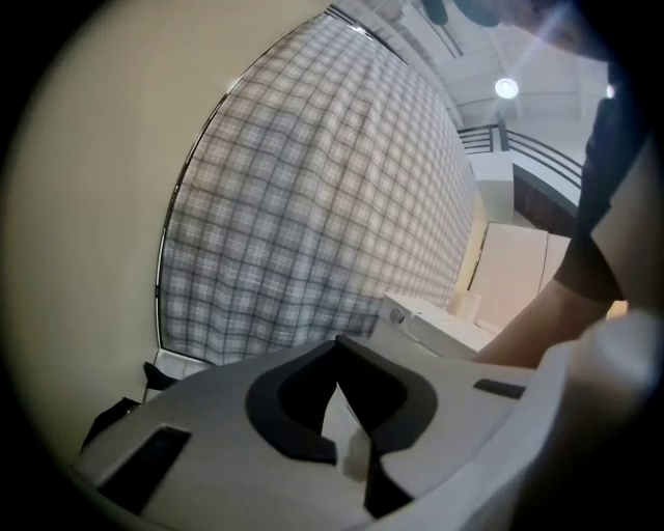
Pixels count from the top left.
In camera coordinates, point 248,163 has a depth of three hundred seventy-six millimetres.
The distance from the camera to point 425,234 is seven hundred sixty millimetres.
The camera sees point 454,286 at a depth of one thousand three hundred eighteen millimetres.
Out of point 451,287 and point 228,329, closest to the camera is point 228,329.
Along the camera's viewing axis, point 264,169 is three hundred ninety-seven millimetres out.
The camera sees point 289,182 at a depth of four hundred thirty-two millimetres.
